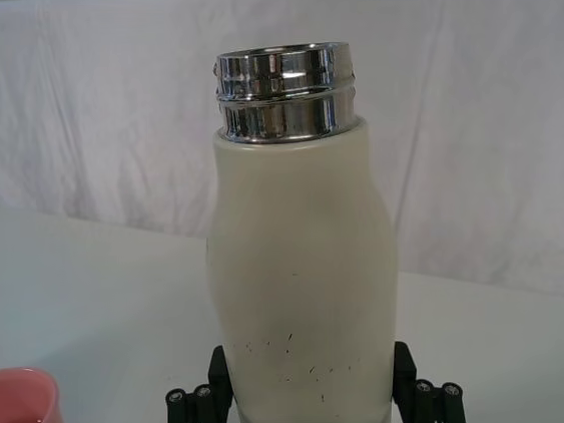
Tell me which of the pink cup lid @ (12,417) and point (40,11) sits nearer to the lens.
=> the pink cup lid @ (12,417)
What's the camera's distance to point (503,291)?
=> 15.4 inches
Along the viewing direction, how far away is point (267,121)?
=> 4.2 inches
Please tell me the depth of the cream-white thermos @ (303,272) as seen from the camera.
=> 4.5 inches
